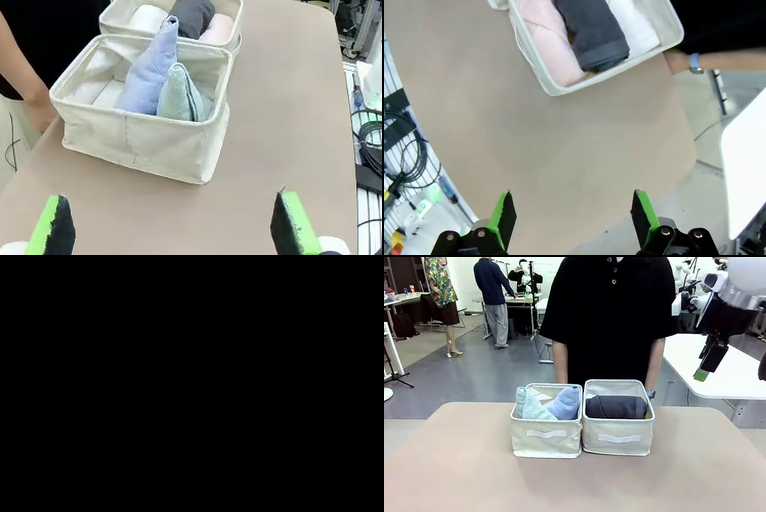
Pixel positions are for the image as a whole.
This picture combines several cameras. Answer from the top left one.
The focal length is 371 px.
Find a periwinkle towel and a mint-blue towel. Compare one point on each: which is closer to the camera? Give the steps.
Periwinkle towel: at (149, 70), depth ~ 62.9 cm
Mint-blue towel: at (182, 96), depth ~ 53.5 cm
Depths: 53.5 < 62.9
Closer to the camera: mint-blue towel
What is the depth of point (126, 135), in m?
0.581
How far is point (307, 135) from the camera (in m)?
0.701
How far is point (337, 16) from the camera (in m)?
2.487
